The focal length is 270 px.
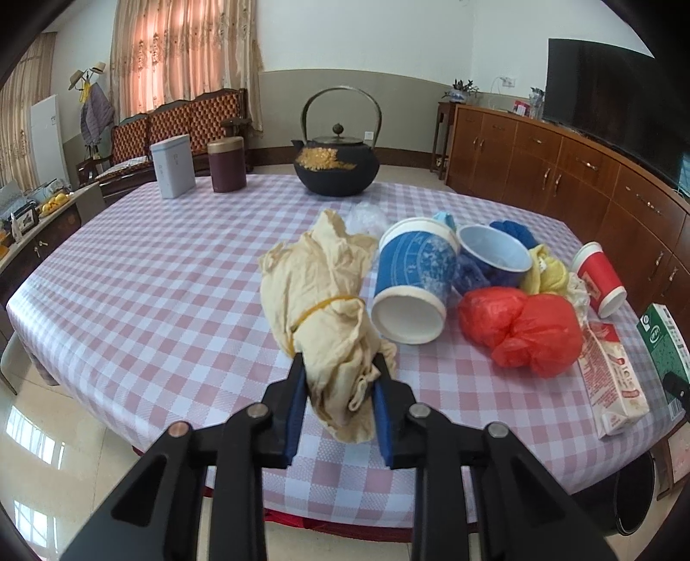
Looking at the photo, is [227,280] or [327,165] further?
[327,165]

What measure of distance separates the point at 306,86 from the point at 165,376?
8.515ft

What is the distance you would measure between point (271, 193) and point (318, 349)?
0.41 meters

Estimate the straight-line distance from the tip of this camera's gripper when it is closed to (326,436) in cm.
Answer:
4.9

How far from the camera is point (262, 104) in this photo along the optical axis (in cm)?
193.8

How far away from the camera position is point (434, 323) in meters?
0.17

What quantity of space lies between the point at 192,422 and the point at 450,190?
2298 mm

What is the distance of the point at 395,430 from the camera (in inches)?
2.69

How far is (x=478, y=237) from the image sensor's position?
250 millimetres

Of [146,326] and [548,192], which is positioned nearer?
[146,326]

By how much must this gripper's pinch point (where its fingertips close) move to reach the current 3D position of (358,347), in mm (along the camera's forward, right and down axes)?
(-28, 9, -14)

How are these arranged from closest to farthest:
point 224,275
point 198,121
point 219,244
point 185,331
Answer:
point 185,331
point 224,275
point 219,244
point 198,121

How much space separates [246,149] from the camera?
6.844ft

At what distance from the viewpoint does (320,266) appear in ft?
0.40

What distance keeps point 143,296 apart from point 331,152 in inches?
12.84

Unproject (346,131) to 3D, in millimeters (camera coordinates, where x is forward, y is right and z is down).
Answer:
(2189, 95, -1559)

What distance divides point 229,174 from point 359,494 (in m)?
0.51

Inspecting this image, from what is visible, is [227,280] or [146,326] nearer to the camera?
[146,326]

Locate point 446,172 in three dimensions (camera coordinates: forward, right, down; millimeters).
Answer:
(2003, 966, -1064)

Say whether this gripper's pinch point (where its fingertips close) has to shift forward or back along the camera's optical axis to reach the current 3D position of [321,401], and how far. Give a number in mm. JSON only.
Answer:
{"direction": "back", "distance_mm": 29}

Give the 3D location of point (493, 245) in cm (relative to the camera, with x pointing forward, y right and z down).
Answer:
(24.9, 17.1, -5.3)

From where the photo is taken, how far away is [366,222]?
242mm

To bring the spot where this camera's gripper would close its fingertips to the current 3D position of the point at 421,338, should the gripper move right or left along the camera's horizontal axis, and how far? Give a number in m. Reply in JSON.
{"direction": "right", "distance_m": 0.062}

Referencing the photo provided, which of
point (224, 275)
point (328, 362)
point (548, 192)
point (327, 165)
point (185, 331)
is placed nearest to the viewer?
point (328, 362)

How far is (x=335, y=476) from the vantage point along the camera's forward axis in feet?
0.39

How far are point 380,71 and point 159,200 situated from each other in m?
2.40

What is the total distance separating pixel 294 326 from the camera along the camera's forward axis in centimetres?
11.4
